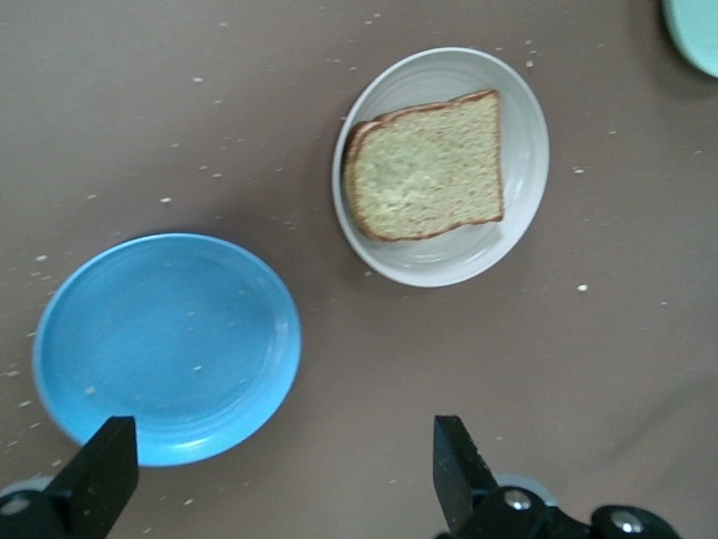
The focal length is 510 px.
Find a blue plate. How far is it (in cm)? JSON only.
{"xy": [172, 333], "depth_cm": 40.1}
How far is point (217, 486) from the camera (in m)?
0.457
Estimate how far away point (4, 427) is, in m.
0.389
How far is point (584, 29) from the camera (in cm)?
44.2
